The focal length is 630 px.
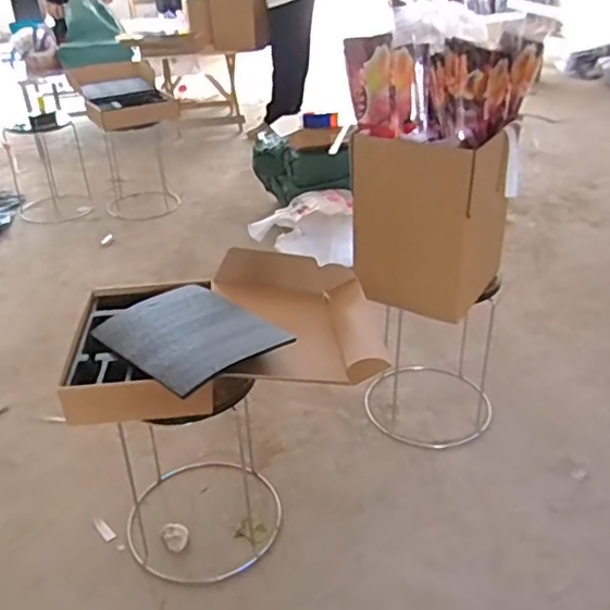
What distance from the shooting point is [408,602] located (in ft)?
4.257

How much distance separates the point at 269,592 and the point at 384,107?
3.327 ft

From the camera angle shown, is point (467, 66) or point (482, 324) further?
point (482, 324)

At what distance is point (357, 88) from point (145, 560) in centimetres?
110.9

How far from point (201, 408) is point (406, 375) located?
856mm

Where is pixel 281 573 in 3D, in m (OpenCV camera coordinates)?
(-0.051, 0.576, 1.334)

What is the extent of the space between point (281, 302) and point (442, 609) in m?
0.729

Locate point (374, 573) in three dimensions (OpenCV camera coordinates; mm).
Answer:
(151, 585, 1354)

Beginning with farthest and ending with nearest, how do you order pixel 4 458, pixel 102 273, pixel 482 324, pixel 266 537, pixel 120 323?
pixel 102 273
pixel 482 324
pixel 4 458
pixel 266 537
pixel 120 323

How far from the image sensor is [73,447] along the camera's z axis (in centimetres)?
168.1

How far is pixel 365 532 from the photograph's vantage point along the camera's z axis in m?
1.438

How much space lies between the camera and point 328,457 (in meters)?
1.641

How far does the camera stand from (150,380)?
3.649 feet

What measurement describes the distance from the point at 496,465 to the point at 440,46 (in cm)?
100.2

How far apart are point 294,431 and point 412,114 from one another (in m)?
0.886

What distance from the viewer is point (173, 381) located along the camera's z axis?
1.056 m

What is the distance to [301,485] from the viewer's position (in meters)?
1.555

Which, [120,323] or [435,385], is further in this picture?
[435,385]

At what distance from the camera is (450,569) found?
136.3cm

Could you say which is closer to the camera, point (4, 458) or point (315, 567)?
point (315, 567)

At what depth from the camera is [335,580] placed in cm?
133.0

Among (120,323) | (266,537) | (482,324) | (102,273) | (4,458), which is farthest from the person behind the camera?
(102,273)

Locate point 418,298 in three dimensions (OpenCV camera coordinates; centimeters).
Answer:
(25.2, -1.2, 140.5)
